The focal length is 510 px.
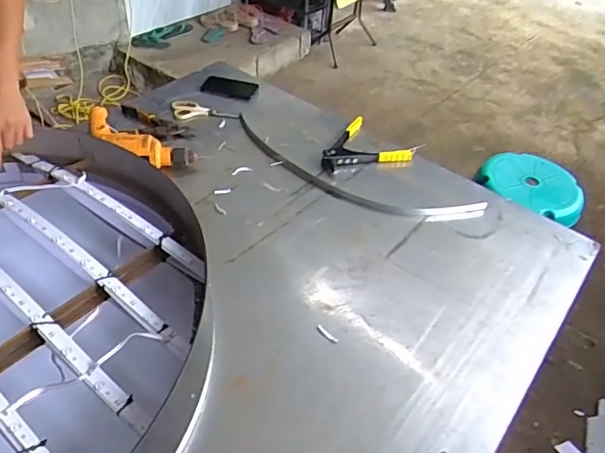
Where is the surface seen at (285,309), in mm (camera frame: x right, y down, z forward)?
(-33, 160, 984)

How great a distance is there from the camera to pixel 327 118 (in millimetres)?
1466

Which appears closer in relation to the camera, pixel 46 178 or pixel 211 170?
pixel 46 178

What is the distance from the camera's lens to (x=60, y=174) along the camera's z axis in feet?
3.414

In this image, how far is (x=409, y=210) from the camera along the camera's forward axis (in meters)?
1.286

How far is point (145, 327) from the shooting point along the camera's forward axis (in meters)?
0.809

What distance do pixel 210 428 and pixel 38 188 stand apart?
59.5cm

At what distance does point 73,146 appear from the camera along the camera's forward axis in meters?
1.088

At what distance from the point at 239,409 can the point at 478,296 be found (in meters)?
0.533

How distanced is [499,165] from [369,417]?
0.961 m

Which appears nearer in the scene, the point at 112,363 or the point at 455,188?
the point at 112,363

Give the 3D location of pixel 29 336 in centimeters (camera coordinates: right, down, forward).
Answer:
(-41.2, 16.6, 76.9)

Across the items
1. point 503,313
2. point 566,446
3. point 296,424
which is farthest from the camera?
point 566,446

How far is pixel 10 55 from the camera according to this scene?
1016 millimetres

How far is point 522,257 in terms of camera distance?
110.7cm

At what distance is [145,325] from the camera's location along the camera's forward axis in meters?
0.811

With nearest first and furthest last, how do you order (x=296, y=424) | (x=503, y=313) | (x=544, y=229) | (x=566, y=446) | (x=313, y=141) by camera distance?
(x=296, y=424) < (x=503, y=313) < (x=544, y=229) < (x=313, y=141) < (x=566, y=446)

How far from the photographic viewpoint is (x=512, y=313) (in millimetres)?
1022

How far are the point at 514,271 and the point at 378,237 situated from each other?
0.975 ft

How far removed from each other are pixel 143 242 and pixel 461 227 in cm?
72.5

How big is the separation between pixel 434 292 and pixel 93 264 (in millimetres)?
653

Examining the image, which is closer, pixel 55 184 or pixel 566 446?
pixel 55 184

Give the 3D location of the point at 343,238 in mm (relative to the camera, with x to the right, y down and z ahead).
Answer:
(92, 26, 1143)
